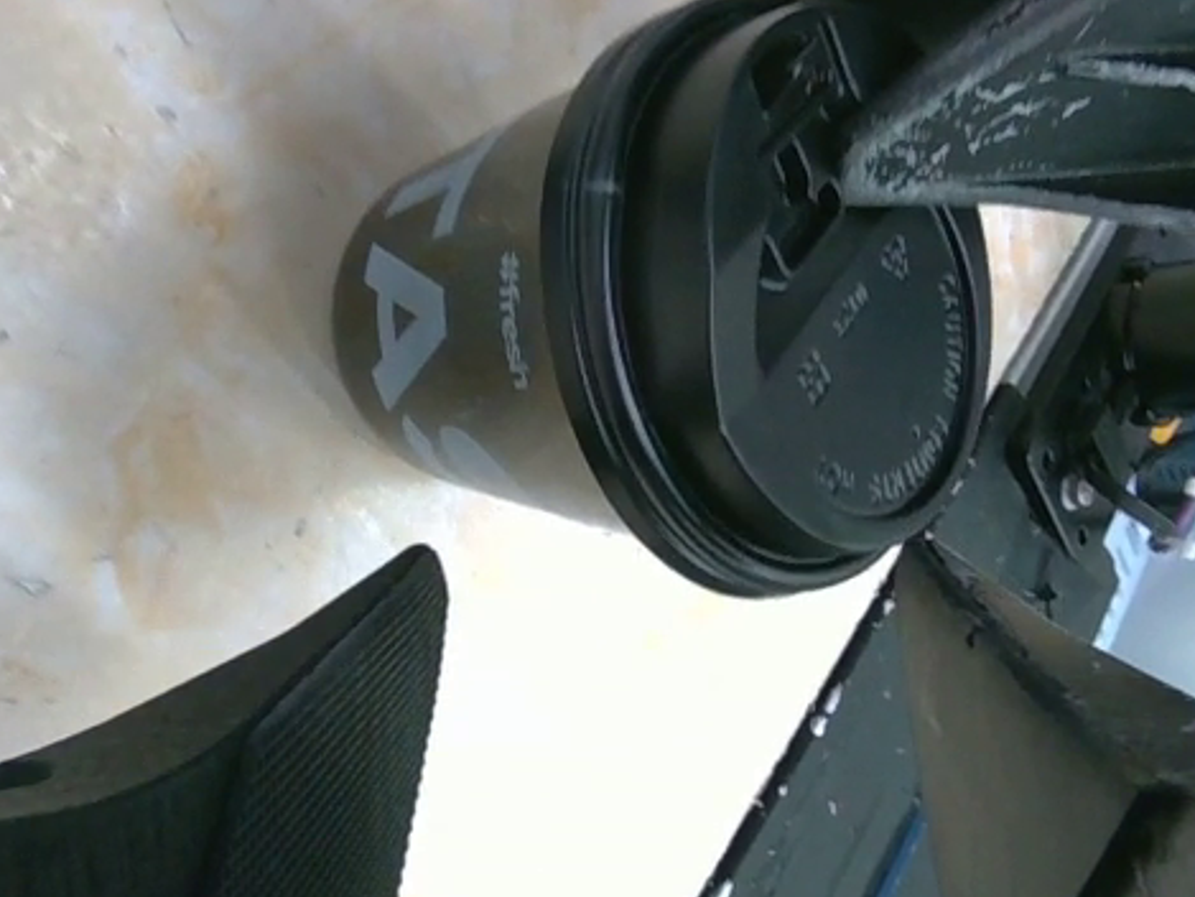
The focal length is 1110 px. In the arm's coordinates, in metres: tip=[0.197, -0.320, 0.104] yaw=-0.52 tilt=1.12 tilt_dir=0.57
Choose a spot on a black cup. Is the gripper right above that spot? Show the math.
Black cup: at (663, 350)
Going straight down, the gripper lands at: (670, 568)
Offset right in the image ≈ -0.011 m
Offset up in the image ≈ 0.028 m
Image right, in the arm's axes = (cos(yaw), sin(yaw)) = (cos(-0.52), sin(-0.52)) = (0.868, -0.497)
Image up, in the arm's axes = (-sin(yaw), cos(yaw)) = (0.497, 0.868)
Move = offset right × image right + offset up × image up = -0.011 × (0.868, -0.497) + 0.028 × (0.497, 0.868) = (0.004, 0.030) m
Target = tip + move = (0.197, -0.320) + (0.004, 0.030) = (0.201, -0.290) m
Length of the move = √(0.004² + 0.030²) = 0.030 m
Lined up (within 0.02 m)? 0.030 ≥ 0.02, so no
